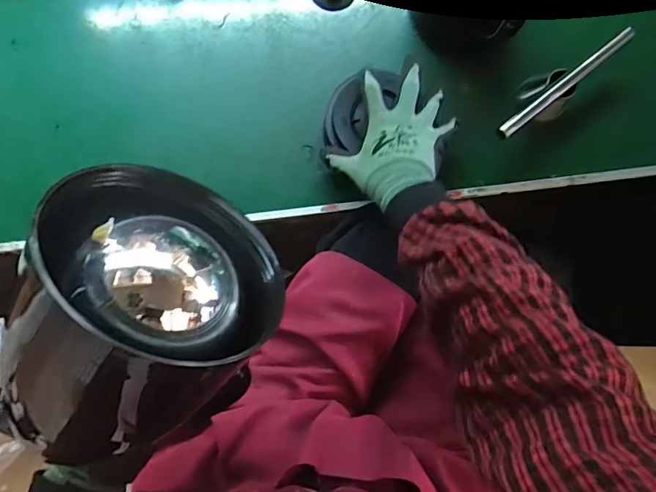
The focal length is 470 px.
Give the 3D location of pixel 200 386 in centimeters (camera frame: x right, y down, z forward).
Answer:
(-7.3, 8.1, 27.1)

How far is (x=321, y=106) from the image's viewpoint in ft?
1.93

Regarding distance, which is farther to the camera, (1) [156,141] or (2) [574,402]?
(1) [156,141]

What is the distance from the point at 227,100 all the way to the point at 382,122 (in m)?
0.22

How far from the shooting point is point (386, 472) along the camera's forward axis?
0.45m

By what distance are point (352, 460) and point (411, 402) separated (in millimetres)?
118

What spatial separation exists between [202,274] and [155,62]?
1.363ft

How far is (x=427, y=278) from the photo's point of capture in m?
0.40

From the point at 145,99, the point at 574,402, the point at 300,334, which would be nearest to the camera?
the point at 574,402

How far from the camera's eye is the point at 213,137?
604mm

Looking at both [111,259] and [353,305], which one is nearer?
[111,259]

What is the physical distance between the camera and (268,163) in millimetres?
598

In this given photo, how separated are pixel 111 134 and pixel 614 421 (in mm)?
590

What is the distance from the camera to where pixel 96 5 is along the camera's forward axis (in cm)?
58.2

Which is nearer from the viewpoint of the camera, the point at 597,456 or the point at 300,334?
the point at 597,456

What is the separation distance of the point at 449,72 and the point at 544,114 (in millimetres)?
131

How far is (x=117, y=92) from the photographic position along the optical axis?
0.59 m

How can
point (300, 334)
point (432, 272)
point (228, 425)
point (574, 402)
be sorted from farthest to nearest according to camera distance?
point (300, 334) > point (228, 425) > point (432, 272) > point (574, 402)

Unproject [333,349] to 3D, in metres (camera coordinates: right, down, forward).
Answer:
(0.006, 0.112, 0.509)

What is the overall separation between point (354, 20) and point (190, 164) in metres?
0.28

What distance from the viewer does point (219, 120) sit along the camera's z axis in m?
0.60

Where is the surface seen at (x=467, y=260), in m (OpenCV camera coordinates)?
(0.112, 0.011, 0.378)

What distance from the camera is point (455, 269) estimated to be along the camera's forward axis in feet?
1.25
